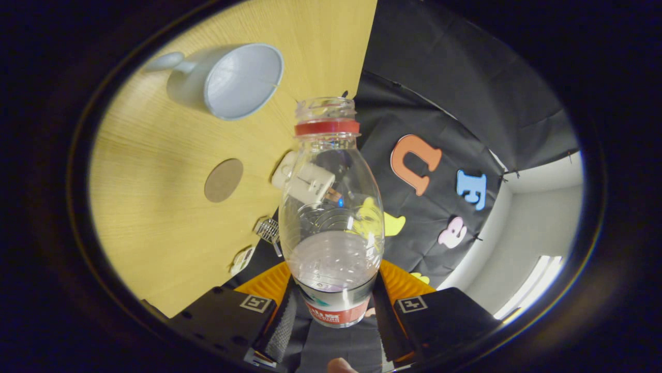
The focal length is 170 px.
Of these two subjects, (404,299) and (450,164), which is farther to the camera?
(450,164)

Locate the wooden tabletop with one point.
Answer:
[155,171]

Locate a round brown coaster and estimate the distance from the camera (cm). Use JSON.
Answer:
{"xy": [223, 180], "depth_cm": 32.5}

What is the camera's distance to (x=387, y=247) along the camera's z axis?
872 mm

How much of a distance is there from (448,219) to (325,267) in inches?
44.17

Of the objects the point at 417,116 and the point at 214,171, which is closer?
the point at 214,171

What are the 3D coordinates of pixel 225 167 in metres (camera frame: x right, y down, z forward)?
(-0.239, -0.064, 0.308)

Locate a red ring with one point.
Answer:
[327,127]

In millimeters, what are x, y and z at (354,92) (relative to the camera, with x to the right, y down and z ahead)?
(94, -589, 721)

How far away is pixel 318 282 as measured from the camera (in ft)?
0.294

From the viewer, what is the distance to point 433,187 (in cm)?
88.6

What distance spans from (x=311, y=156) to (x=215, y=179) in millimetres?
324

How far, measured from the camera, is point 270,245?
0.790 metres

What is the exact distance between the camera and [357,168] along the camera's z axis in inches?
3.40

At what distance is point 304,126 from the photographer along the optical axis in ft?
0.264

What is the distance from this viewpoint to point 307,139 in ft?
0.279

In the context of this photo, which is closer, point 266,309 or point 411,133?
point 266,309

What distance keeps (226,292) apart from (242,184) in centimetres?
40.7

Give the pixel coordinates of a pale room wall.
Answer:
(532, 228)

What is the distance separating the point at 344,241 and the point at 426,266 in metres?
1.171

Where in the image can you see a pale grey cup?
[227, 80]

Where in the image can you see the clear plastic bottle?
(331, 217)

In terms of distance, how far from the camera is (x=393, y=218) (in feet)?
2.836
